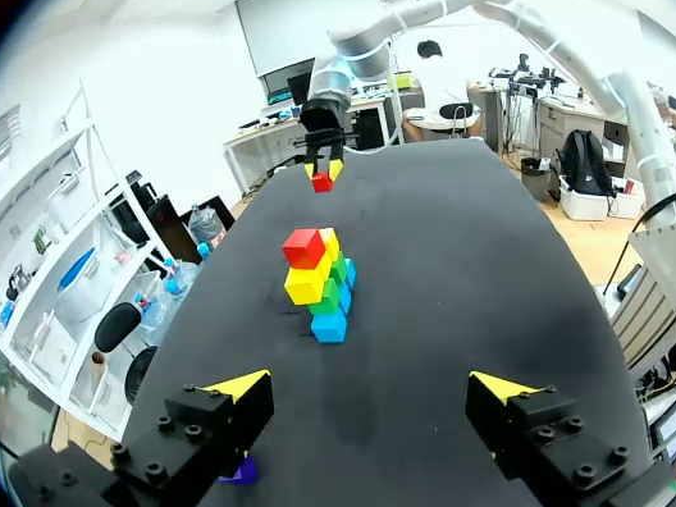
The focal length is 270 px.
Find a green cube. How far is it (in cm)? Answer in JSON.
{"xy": [328, 306], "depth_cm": 29.1}
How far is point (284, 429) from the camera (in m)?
0.240
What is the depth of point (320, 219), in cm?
52.8
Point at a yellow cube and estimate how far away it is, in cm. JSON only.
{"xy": [302, 283], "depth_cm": 26.2}
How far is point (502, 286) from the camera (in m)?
0.316
